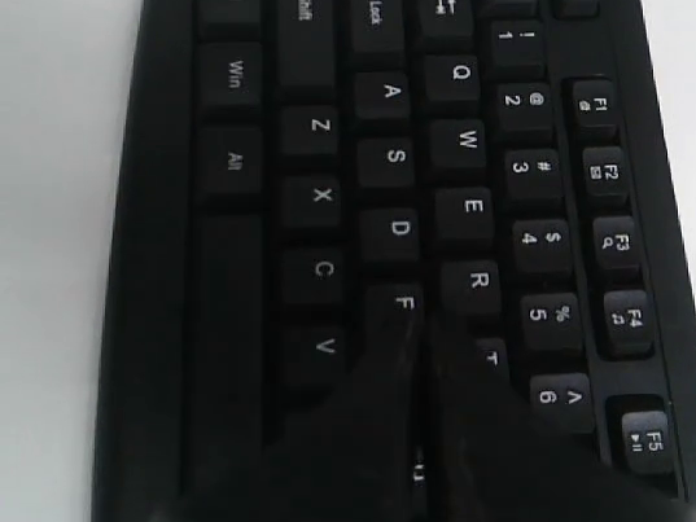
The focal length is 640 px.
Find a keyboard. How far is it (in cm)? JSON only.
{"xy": [370, 134], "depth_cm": 16.6}
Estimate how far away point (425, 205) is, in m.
0.161
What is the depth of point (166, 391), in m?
0.147
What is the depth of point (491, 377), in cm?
8.9
